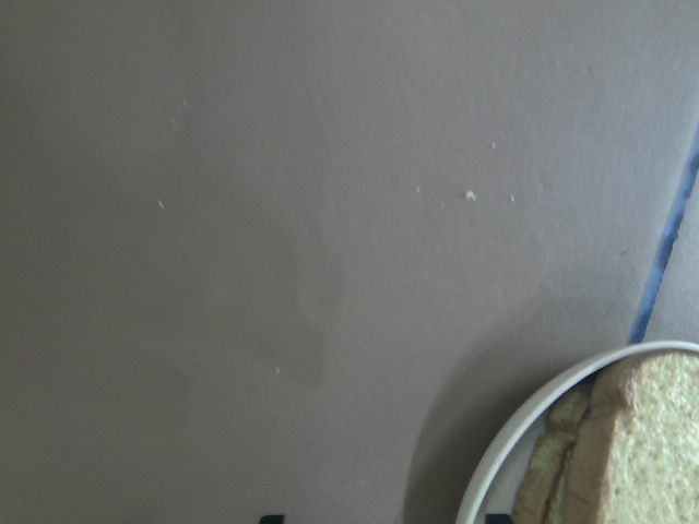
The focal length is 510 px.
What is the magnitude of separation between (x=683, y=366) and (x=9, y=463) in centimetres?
26.6

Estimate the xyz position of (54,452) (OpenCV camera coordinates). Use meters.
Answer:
(-0.103, 0.066, 0.177)

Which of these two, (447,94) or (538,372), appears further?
(538,372)

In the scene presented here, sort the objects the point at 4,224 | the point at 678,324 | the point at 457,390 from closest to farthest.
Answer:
the point at 4,224 < the point at 457,390 < the point at 678,324

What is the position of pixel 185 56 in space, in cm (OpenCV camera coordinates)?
(-5.6, -7.1, 17.4)

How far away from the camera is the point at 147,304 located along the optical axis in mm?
181

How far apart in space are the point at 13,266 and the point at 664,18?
298mm

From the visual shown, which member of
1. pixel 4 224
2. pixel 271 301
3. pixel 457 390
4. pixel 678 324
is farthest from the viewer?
pixel 678 324

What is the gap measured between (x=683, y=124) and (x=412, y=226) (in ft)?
0.523

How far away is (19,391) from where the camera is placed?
0.171 metres

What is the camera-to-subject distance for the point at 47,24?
15.9 cm

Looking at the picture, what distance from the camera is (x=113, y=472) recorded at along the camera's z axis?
18.4 centimetres

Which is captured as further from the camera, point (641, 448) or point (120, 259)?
point (641, 448)

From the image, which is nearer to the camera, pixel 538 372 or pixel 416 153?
pixel 416 153

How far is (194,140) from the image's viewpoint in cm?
17.8

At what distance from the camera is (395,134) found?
204 mm

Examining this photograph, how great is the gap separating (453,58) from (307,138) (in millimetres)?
71

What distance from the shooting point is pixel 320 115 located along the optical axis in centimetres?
19.2

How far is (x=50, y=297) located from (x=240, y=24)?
114mm

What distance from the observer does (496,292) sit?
0.231 metres

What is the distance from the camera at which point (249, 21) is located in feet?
0.588

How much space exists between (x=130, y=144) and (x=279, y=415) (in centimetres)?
11.5

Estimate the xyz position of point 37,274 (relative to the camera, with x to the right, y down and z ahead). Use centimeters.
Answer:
(-10.3, 0.3, 16.7)
